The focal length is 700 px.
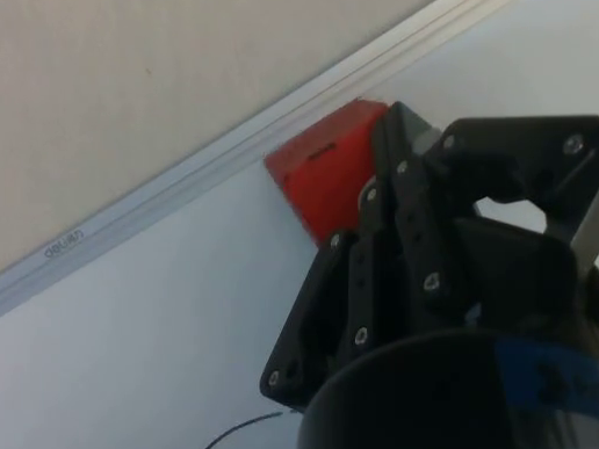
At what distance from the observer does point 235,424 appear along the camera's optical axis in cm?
37.3

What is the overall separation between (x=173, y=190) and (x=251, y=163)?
0.126 feet

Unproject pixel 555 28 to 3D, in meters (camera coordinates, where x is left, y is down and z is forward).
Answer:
(-0.105, -0.080, 0.289)

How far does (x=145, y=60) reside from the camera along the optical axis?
302 millimetres

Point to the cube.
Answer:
(324, 178)

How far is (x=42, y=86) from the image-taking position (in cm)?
30.9

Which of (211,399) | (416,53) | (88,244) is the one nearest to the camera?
(416,53)

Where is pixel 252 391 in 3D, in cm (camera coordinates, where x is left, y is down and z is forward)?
(2.4, 8.6, 36.5)

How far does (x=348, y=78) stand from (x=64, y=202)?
0.465 ft

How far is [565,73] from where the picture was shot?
29.6cm

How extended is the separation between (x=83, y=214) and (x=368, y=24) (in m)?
0.155

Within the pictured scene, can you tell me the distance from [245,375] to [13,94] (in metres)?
0.171

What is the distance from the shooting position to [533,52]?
29.3 cm

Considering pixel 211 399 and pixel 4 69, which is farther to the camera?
pixel 211 399

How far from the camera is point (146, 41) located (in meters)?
0.299

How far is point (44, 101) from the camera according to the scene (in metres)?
0.311

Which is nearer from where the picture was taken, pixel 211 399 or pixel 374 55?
pixel 374 55

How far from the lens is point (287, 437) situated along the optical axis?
37.6 cm
